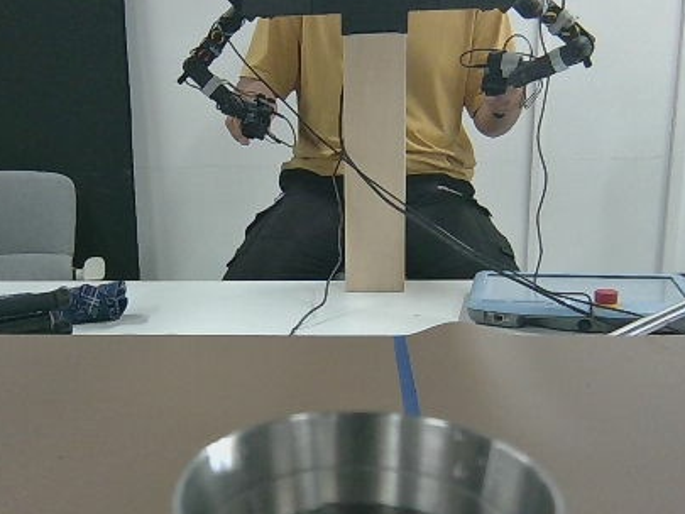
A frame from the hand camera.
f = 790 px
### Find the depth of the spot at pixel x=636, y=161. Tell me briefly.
Its depth is about 2523 mm.

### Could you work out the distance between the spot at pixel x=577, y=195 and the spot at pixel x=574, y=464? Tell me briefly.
Best guess: 2235 mm.

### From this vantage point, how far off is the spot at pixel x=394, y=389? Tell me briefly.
About 528 mm from the camera.

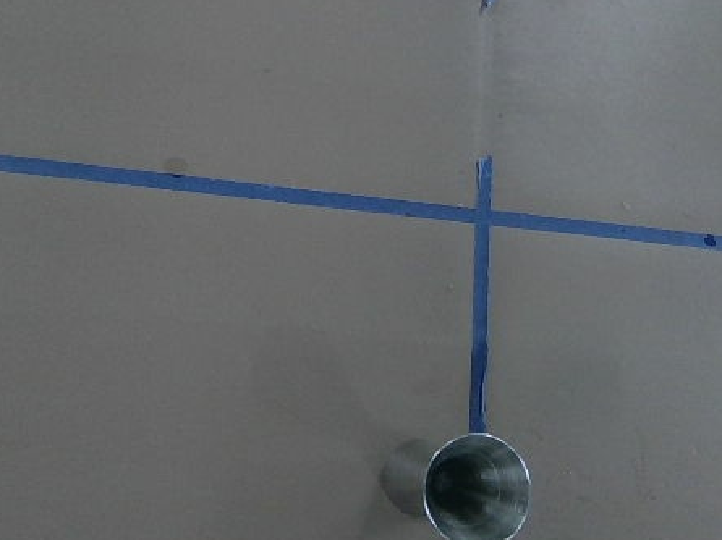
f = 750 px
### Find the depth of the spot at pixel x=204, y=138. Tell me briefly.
Its depth is about 456 mm.

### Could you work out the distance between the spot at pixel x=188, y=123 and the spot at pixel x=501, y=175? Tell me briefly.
Best guess: 196 mm.

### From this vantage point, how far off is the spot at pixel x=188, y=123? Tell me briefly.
About 457 mm from the camera.

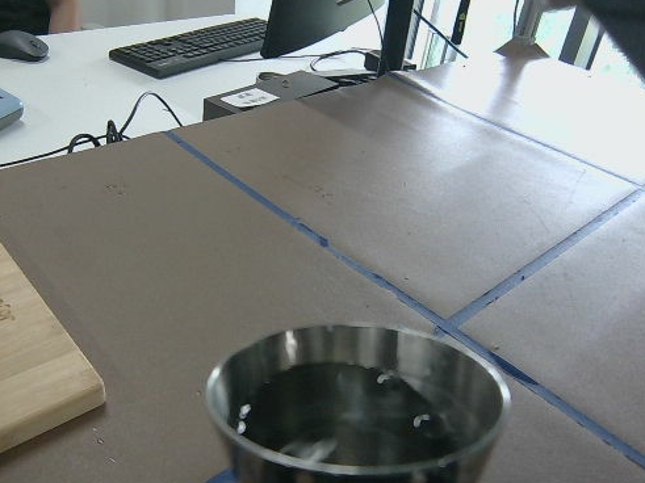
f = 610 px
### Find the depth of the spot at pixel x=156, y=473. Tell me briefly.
Its depth is about 333 mm.

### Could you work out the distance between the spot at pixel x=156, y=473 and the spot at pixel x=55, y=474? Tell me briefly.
Best guess: 54 mm.

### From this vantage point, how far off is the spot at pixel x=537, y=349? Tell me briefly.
About 465 mm from the camera.

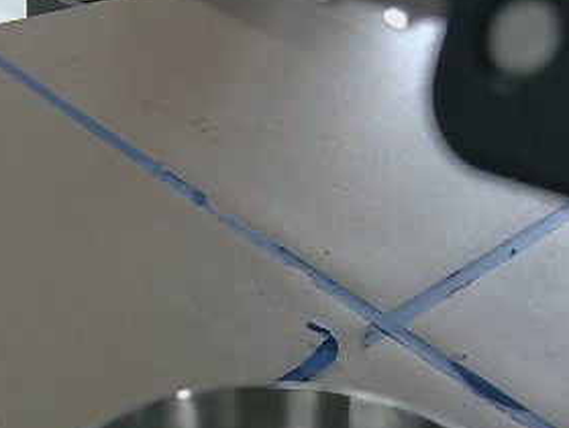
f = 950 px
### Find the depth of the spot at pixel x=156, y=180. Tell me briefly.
Its depth is about 548 mm.

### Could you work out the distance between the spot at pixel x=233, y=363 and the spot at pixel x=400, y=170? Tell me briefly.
Best guess: 220 mm.

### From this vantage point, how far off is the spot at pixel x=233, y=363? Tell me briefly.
About 426 mm from the camera.

